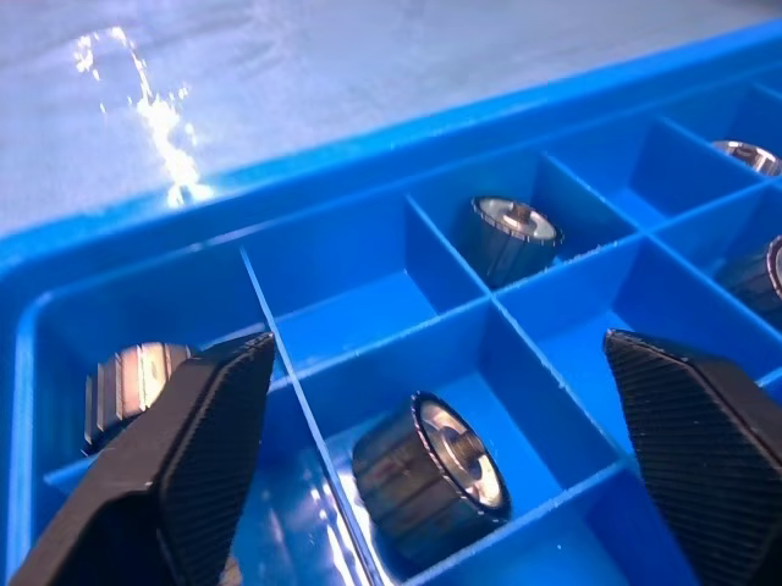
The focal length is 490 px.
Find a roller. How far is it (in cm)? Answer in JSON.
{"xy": [427, 470], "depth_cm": 11.2}
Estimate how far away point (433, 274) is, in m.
0.163
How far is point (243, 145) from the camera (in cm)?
25.1
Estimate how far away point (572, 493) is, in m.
0.103
